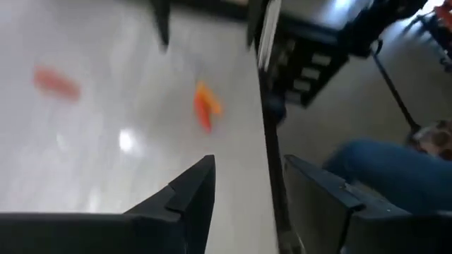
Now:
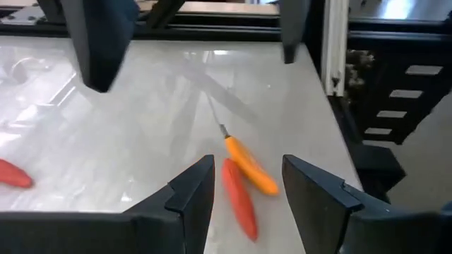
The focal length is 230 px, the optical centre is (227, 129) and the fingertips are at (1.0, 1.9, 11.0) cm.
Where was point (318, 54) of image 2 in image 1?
[259, 37]
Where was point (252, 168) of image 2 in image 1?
[210, 100]
